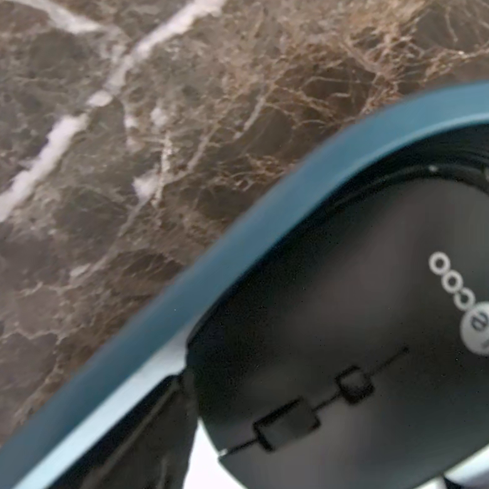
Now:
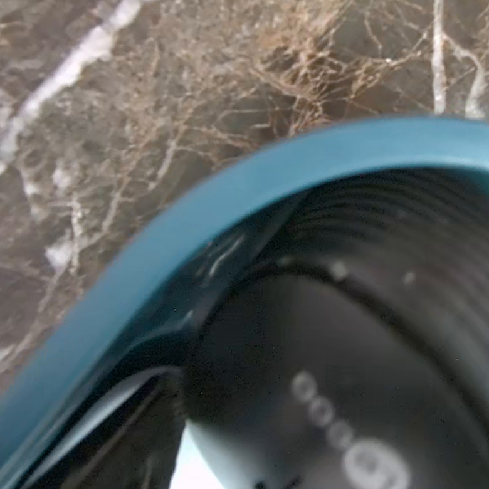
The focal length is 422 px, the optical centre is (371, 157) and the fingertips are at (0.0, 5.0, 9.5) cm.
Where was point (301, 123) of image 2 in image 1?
[377, 97]
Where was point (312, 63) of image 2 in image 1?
[394, 45]
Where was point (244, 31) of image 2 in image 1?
[339, 7]
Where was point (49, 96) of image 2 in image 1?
[160, 41]
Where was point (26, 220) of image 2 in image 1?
[121, 150]
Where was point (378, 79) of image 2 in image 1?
[450, 69]
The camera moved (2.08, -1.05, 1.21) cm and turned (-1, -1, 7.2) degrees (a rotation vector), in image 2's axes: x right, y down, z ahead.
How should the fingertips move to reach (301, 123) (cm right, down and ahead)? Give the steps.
Match in image 1: (377, 97)
Lens distortion: small
Without the rotation = (377, 97) rotated by (1, 1, -7.2) degrees = (376, 89)
Parallax in x = 376 − 301 = 75 px
Pixels from centre = 376 − 371 = 5 px
Depth = (focal length × move right − pixels from centre × move ahead) ÷ parallax = (422 × 2.08 − 5 × 1.21) ÷ 75 = (877.76 − 6.05) ÷ 75 = 871.71 ÷ 75 = 11.6 cm
Right of the camera = (x − centre x) × depth ÷ focal length = (301 − 371) × 11.6 ÷ 422 = -1.9 cm
Down from the camera = (y − centre y) × depth ÷ focal length = (123 − 157) × 11.6 ÷ 422 = -0.9 cm
Offset = (right, down, depth) − fingertips = (-1.9, -0.9, 11.6) − (0.0, 5.0, 9.5) = (-1.9, -5.9, 2.1) cm
If I closed now, would that point be between the fingertips? no
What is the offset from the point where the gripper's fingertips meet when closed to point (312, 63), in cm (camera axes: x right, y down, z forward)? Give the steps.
Match in image 1: (394, 45)
Lens distortion: small
Without the rotation = (394, 45) rotated by (1, 1, -7.2) degrees = (387, 35)
Parallax in x = 387 − 312 = 75 px
Pixels from centre = 387 − 371 = 16 px
Depth = (focal length × move right − pixels from centre × move ahead) ÷ parallax = (422 × 2.08 − 16 × 1.21) ÷ 75 = (877.76 − 19.36) ÷ 75 = 858.4 ÷ 75 = 11.4 cm
Right of the camera ≈ -1.6 cm
Down from the camera ≈ -2.4 cm
Offset = (right, down, depth) − fingertips = (-1.6, -2.4, 11.4) − (0.0, 5.0, 9.5) = (-1.6, -7.4, 1.9) cm
If I closed now, would that point be between the fingertips? no
